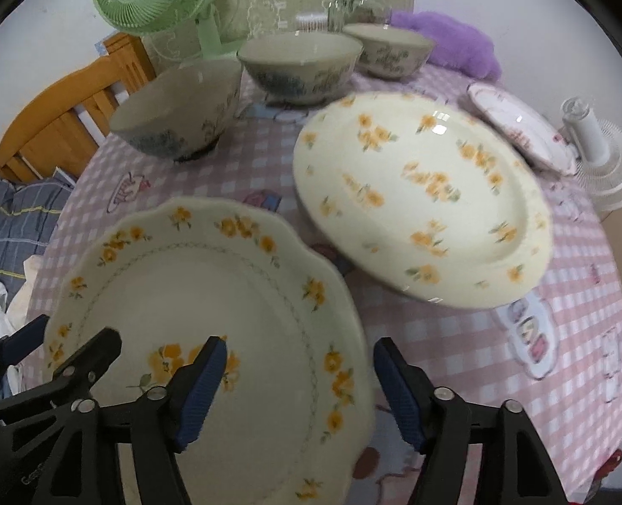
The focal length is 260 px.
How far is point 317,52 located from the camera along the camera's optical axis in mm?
235

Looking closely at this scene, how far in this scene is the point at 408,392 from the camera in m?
0.073

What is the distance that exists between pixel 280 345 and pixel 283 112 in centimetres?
23.0

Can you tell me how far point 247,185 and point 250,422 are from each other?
0.539 feet

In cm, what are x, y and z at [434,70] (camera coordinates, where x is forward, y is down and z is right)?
(32.4, -31.3, 21.1)

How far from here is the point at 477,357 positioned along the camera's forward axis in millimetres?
128

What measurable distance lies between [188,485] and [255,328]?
0.101 metres

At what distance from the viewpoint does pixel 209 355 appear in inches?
3.59

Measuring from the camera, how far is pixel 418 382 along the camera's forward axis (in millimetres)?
77

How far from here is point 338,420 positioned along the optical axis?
0.307 ft

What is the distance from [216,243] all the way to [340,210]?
0.075 metres

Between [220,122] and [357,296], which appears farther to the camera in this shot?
[220,122]

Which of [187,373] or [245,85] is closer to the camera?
[187,373]

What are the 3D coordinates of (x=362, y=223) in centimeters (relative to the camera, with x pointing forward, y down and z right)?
(13.6, -1.6, 2.7)

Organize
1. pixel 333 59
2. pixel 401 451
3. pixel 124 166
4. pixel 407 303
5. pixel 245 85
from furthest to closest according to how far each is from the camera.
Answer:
1. pixel 245 85
2. pixel 124 166
3. pixel 333 59
4. pixel 407 303
5. pixel 401 451

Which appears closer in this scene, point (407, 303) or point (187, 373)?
point (187, 373)

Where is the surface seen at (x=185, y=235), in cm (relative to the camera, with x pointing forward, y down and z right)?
(14.9, -1.2, -7.8)

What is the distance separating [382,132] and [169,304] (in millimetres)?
210

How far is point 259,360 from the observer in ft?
0.414

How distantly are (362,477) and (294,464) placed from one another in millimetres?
42

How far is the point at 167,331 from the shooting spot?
13.6 cm

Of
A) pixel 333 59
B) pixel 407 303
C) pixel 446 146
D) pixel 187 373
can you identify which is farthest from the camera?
pixel 446 146

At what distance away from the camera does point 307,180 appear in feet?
0.501
